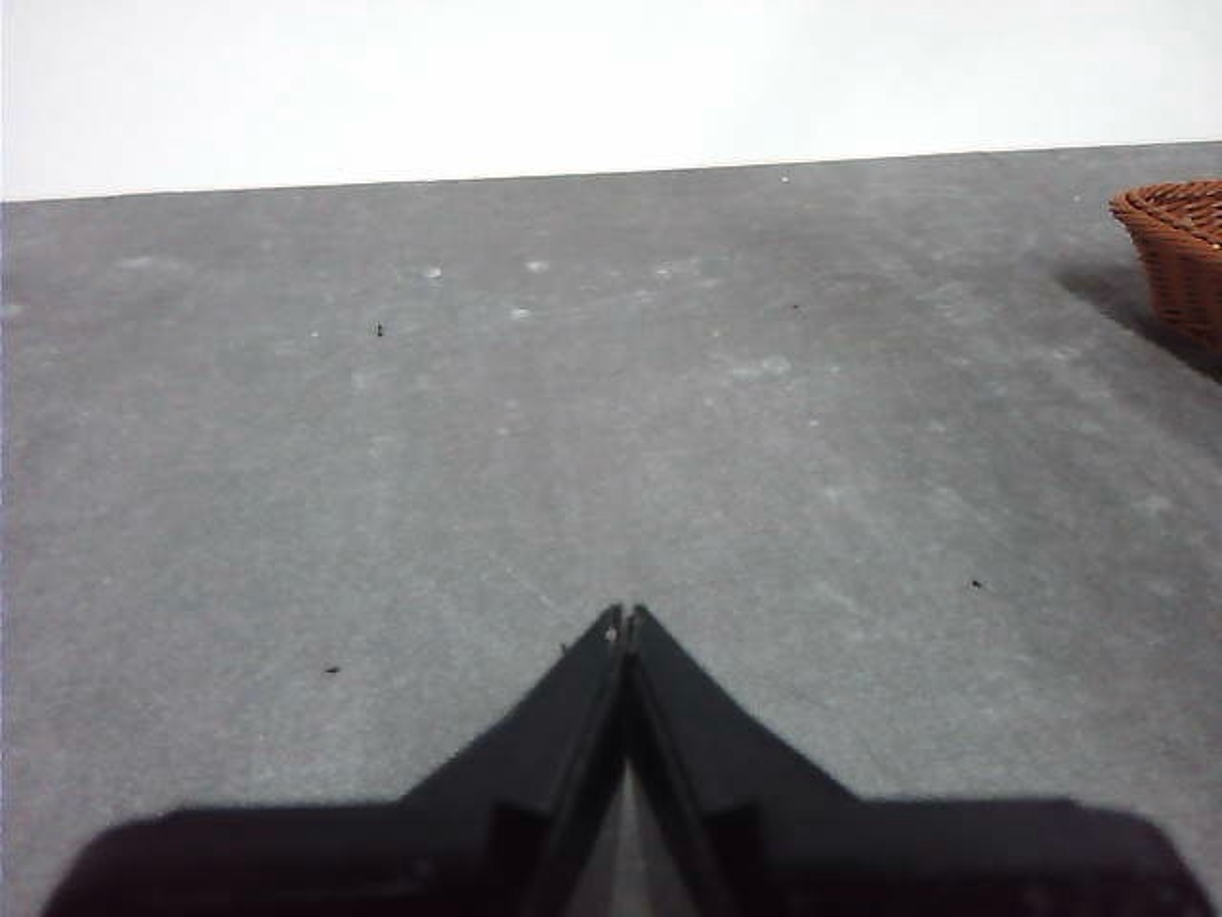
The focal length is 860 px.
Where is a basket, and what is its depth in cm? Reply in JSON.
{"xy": [1173, 220], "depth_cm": 43.1}
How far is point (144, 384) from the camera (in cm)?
41.8
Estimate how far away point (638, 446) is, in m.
0.377
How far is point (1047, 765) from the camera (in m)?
0.244
